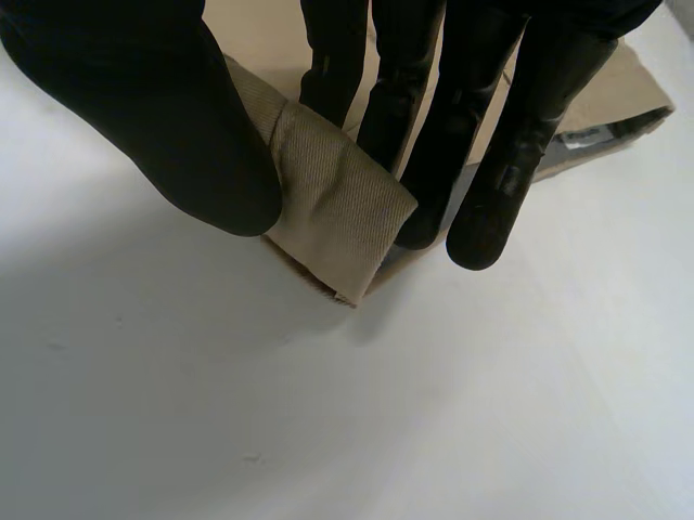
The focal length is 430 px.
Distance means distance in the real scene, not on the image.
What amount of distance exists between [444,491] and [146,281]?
0.441ft

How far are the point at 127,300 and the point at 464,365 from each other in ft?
0.445

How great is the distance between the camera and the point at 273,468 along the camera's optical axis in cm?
14.0

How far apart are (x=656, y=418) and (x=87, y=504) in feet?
0.877

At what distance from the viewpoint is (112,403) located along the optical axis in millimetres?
129

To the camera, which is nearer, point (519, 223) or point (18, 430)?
point (18, 430)

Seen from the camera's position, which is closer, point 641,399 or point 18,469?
point 18,469

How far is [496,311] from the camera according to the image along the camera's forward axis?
0.204 m

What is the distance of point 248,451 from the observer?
13.9 cm

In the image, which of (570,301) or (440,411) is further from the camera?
(570,301)

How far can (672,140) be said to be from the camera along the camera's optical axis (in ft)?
1.284

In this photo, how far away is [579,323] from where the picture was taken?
0.228 m

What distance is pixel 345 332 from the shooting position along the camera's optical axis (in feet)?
0.545

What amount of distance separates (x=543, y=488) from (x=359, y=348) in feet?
0.344

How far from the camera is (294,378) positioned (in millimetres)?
152

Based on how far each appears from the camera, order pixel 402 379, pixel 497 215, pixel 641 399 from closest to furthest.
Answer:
pixel 497 215, pixel 402 379, pixel 641 399

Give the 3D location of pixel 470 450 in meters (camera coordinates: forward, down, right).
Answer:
(0.173, 0.079, 0.052)

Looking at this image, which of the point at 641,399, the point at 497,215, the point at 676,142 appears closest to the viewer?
the point at 497,215

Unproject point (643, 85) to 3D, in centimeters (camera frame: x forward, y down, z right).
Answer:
(29.1, -11.8, 20.7)

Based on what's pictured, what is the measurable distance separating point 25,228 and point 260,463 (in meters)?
0.107

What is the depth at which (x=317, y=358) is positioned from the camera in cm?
15.8

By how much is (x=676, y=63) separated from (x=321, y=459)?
0.598 m

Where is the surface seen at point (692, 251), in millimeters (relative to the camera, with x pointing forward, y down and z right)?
(320, -3, 264)
